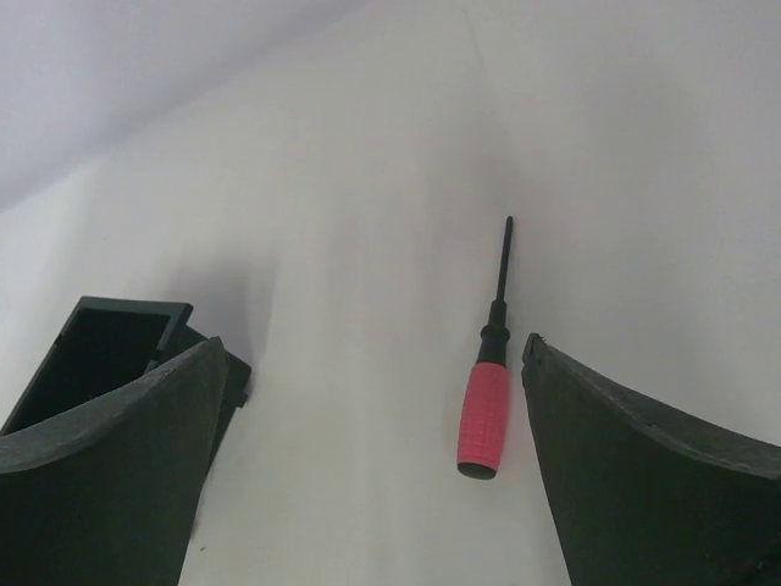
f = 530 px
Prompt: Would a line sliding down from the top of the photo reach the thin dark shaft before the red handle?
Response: yes

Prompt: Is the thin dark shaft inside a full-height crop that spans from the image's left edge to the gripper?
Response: no

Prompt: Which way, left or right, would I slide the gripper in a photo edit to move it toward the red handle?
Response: right

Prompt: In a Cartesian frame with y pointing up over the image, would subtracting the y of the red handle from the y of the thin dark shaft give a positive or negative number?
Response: positive

